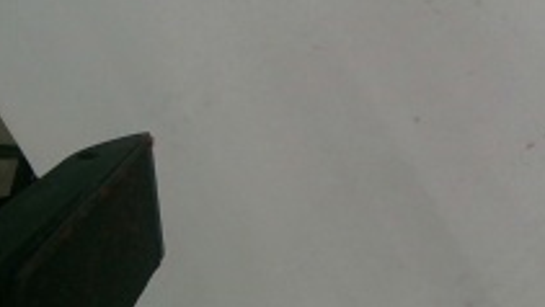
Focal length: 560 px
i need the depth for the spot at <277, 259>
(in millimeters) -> Approximately 272 millimeters.
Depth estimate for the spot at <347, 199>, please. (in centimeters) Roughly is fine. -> Depth: 27 centimeters.
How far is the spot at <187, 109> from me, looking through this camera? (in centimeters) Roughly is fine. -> The depth is 27 centimeters.
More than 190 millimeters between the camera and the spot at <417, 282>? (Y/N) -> Y
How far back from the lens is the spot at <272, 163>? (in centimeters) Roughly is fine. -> Approximately 27 centimeters.
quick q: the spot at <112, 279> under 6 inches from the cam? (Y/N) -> Y
